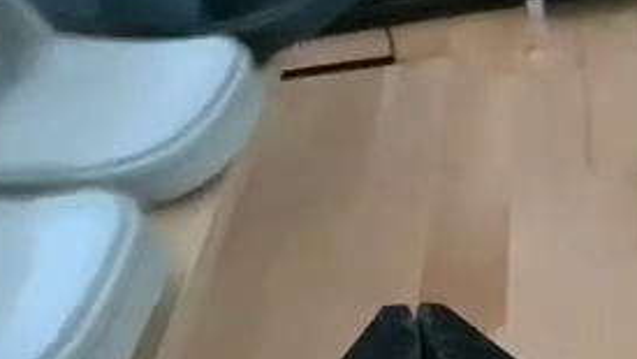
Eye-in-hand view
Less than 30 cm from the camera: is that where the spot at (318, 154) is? No.
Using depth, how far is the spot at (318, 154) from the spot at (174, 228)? 25.0 cm.
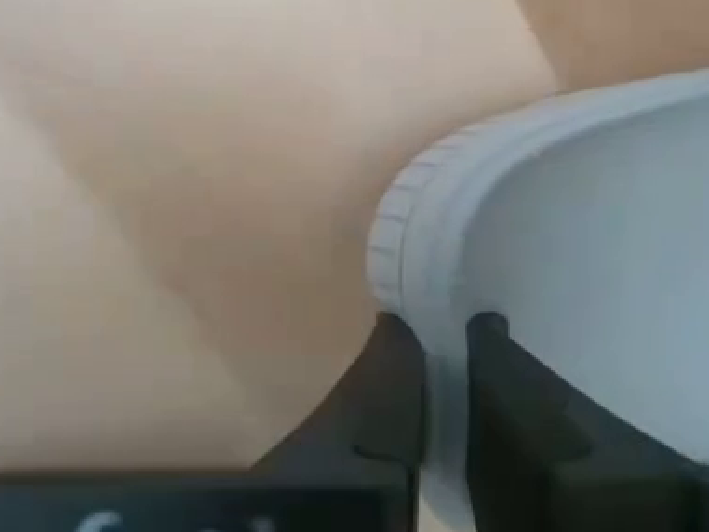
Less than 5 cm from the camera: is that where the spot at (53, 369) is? No.
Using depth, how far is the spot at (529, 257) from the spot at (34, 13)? 10.5 cm.
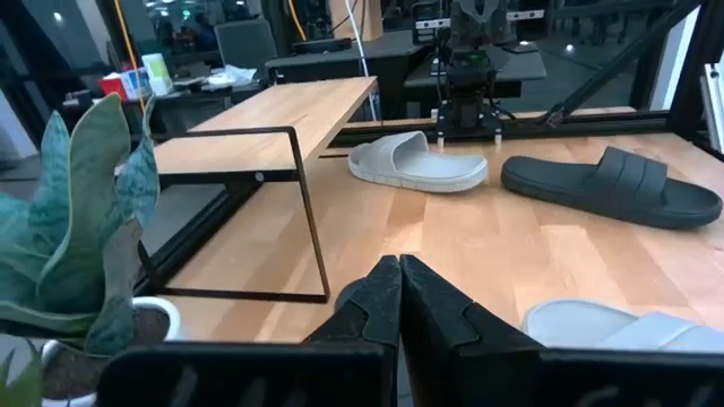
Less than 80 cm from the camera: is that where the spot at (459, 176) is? Yes.
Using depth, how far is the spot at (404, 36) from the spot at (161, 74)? 163.0 cm.
